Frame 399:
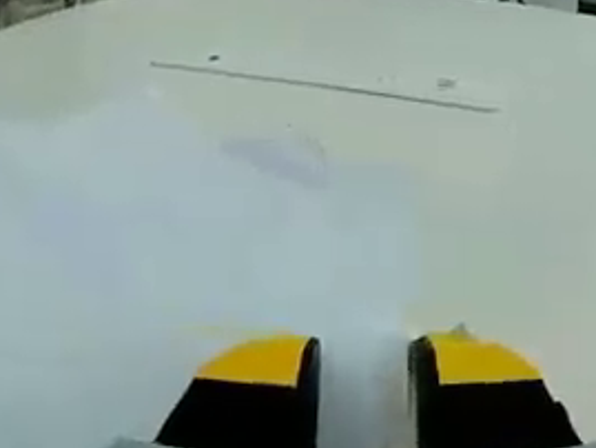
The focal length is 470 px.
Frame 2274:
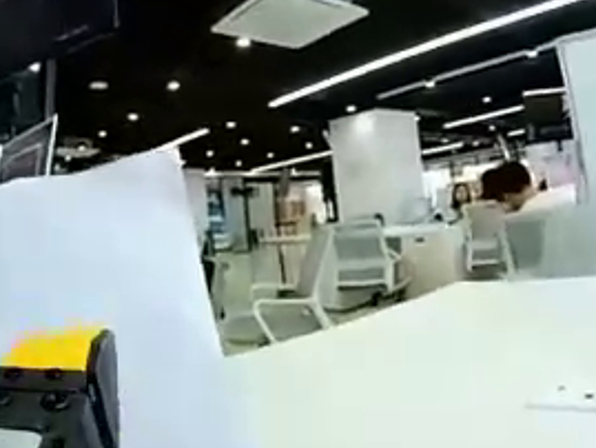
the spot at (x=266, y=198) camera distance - 5.505 m
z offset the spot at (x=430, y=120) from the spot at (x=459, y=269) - 1.650 m
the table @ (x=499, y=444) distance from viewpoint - 0.332 m
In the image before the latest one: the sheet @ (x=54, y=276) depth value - 0.160 m
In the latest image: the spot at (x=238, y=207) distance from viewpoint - 5.577 m
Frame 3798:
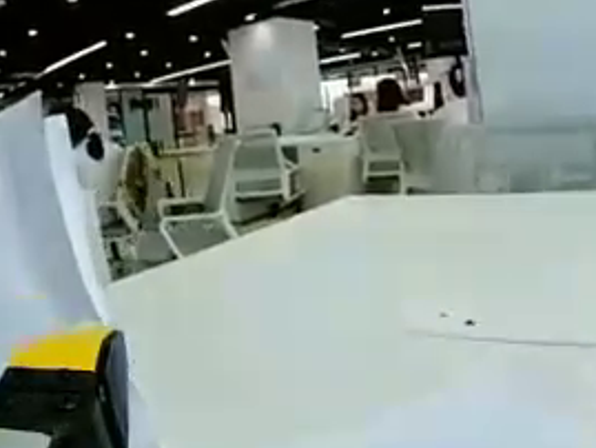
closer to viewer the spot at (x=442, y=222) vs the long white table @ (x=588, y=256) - The long white table @ (x=588, y=256)
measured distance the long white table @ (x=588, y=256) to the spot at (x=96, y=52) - 5.723 m
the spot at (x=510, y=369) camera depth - 0.337 m
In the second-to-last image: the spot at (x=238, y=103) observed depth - 5.875 m
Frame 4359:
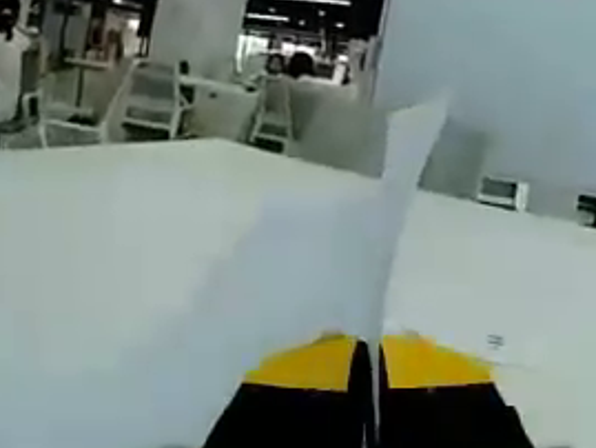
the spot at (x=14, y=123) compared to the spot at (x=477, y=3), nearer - The spot at (x=477, y=3)
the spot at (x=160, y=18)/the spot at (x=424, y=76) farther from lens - The spot at (x=160, y=18)
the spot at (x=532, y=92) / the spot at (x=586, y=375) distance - 0.961 m
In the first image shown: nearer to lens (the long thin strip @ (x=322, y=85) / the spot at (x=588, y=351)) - The spot at (x=588, y=351)
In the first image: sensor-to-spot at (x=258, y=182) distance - 0.216 m
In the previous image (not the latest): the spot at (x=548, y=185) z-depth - 0.947 m
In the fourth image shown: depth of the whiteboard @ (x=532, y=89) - 1.055 m
